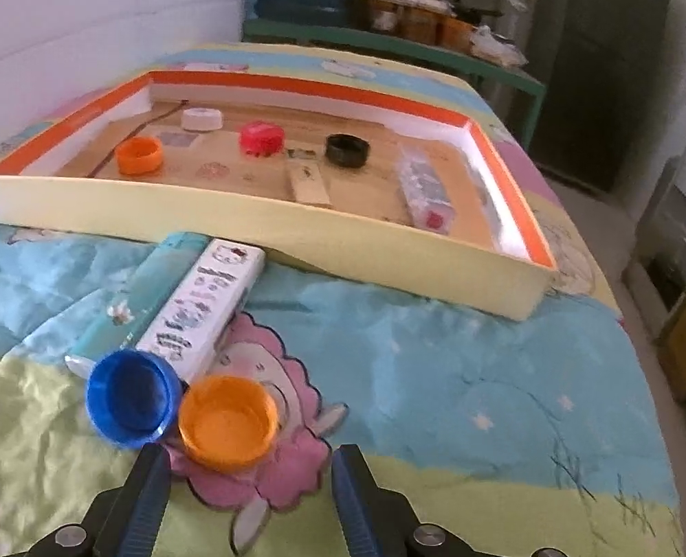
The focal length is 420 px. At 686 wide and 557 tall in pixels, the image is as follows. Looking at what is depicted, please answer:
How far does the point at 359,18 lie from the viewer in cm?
101.3

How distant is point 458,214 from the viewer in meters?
0.260

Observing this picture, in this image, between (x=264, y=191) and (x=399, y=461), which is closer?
(x=399, y=461)

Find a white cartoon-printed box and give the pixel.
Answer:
(204, 302)

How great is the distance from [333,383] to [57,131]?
24.5cm

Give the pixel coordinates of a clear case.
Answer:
(427, 192)

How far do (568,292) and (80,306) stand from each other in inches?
10.08

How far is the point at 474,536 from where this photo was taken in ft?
0.371

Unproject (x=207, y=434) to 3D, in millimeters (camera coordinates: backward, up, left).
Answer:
(-118, -47, 41)

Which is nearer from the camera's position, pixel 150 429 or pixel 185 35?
pixel 150 429

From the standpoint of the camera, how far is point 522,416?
0.505 ft

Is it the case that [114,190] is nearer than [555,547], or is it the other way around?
[555,547]

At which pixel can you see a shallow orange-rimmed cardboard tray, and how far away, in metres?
[262,216], 0.177 metres

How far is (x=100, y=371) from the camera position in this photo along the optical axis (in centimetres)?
11.3

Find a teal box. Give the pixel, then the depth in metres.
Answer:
[144, 292], 0.152 metres

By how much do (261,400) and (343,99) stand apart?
11.97 inches

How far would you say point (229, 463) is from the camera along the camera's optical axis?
109mm

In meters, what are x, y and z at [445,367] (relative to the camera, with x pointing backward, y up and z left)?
(-0.165, -0.034, -0.042)

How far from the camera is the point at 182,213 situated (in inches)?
7.02

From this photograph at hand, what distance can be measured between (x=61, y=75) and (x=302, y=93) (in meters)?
0.270

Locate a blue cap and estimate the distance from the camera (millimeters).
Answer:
[131,397], 117 millimeters

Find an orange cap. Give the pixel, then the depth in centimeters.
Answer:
[228,421], 12.3 centimeters

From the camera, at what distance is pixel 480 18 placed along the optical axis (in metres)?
1.824
